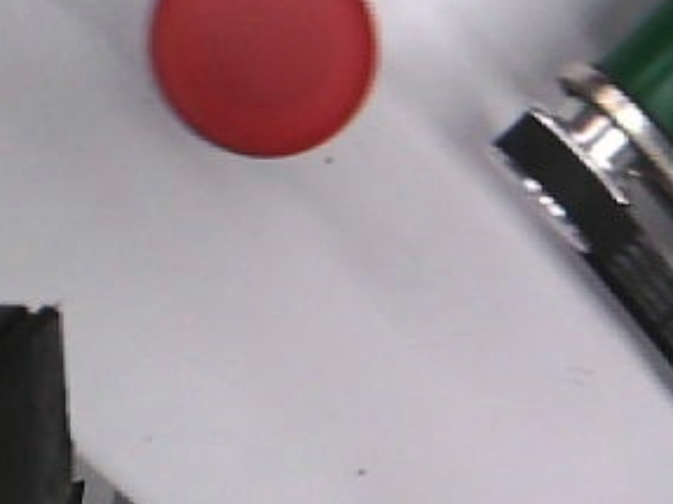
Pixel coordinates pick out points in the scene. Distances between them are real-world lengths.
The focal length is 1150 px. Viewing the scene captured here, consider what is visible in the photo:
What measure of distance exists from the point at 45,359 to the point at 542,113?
0.434ft

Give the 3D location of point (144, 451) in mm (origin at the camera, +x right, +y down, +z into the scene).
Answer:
(-46, 47, 291)

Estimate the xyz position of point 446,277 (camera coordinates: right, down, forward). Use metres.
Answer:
(0.028, 0.007, 0.290)

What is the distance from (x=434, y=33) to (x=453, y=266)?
59mm

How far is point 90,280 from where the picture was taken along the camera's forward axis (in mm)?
276

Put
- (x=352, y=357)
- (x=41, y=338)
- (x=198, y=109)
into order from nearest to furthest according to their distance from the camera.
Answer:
(x=41, y=338), (x=198, y=109), (x=352, y=357)

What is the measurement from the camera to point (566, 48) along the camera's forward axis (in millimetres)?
277

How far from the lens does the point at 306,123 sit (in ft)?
0.647

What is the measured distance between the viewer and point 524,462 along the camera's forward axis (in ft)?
1.016

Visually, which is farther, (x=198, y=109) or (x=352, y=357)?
(x=352, y=357)

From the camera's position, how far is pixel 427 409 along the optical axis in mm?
300

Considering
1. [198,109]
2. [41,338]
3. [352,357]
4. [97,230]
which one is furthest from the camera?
[352,357]

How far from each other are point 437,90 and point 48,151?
91 mm

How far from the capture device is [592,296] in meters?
0.299

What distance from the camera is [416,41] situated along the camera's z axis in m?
0.271

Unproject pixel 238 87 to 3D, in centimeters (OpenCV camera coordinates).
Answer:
(-1.7, -2.8, 19.3)

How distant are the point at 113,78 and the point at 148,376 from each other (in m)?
0.072

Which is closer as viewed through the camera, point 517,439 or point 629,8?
point 629,8

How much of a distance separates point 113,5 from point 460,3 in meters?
0.080

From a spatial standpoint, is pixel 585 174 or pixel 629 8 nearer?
pixel 585 174

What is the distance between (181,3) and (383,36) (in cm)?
8.9

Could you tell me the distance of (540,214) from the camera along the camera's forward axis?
0.289 metres

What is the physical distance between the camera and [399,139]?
0.910ft
